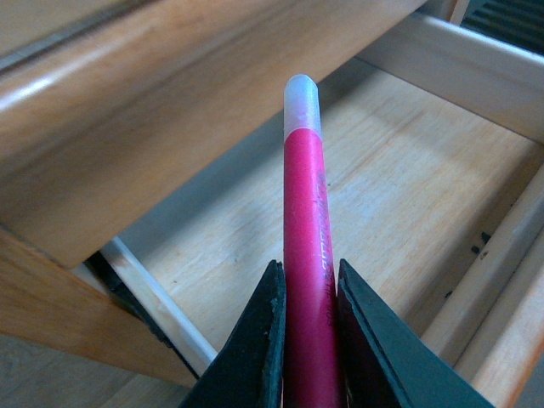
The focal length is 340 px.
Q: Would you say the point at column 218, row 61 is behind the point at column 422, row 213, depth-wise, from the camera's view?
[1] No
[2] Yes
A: [1]
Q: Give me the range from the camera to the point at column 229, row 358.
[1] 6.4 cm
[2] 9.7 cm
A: [1]
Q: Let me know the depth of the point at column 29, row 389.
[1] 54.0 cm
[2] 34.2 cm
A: [1]
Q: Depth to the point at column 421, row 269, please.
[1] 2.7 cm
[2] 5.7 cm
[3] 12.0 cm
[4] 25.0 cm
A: [4]
